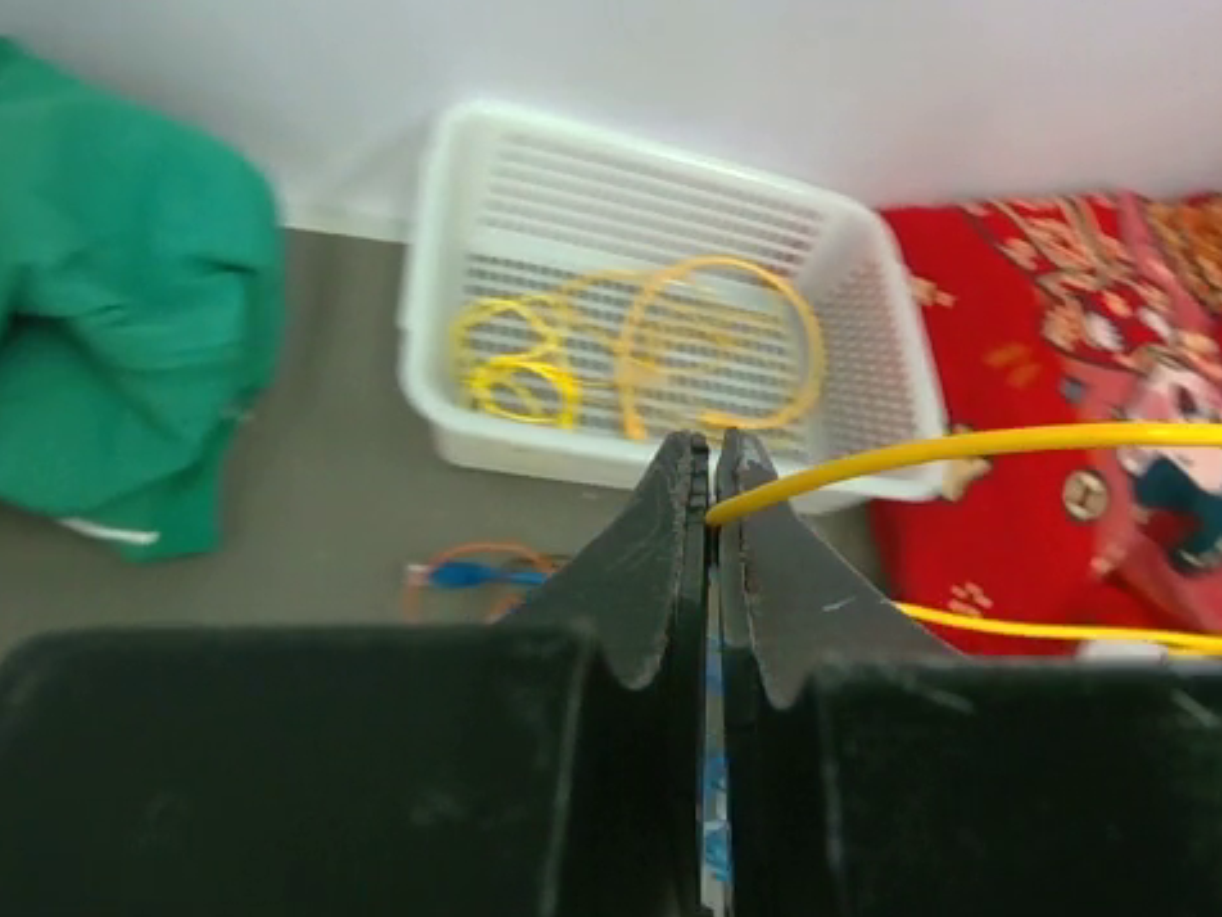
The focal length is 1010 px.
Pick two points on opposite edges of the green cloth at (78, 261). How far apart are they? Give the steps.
Physical size: about 22.1 cm
Opposite edges: (78, 83), (78, 520)
Size in pixels = 520 - 83 = 437 px
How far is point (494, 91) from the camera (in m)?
0.676
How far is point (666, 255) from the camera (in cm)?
78.3
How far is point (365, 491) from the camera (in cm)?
59.2
